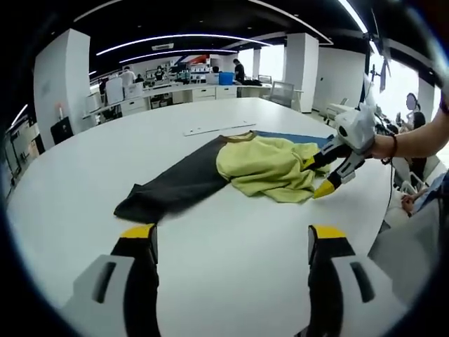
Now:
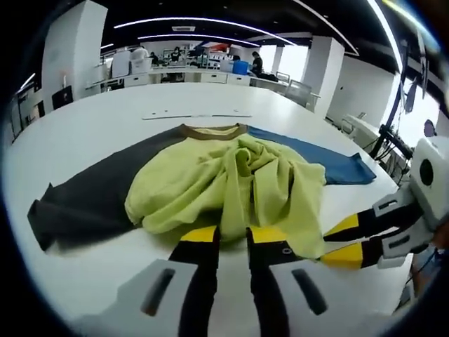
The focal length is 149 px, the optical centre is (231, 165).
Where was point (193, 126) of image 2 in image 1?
[225, 135]
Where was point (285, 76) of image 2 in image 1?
[267, 78]
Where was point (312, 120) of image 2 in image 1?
[299, 117]
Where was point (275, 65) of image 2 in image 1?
[255, 68]
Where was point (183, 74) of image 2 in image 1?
[171, 93]
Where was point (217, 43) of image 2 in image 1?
[196, 56]
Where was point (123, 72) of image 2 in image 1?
[118, 98]
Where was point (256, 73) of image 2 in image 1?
[240, 81]
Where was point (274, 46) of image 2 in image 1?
[251, 50]
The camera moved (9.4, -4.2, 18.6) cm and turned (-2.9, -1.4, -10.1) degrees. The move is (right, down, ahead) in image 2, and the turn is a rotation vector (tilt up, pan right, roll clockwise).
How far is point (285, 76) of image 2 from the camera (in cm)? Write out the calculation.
Same point in image 1: (267, 78)
Lens distortion: too large to triangulate
Depth by eye ≈ 388.0 cm
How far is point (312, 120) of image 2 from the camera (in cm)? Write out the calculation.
Same point in image 1: (299, 117)
Lens distortion: too large to triangulate
Depth by eye ≈ 52.9 cm
